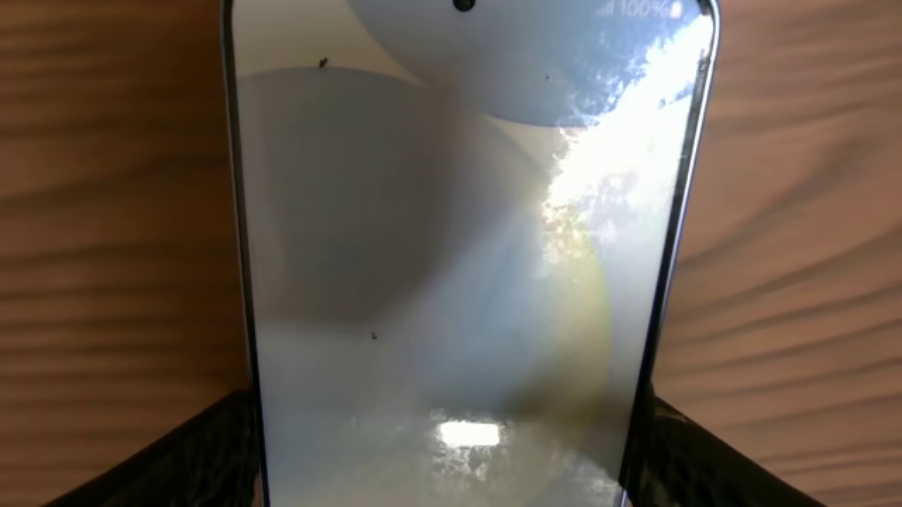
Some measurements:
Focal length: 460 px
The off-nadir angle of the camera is 17 deg.
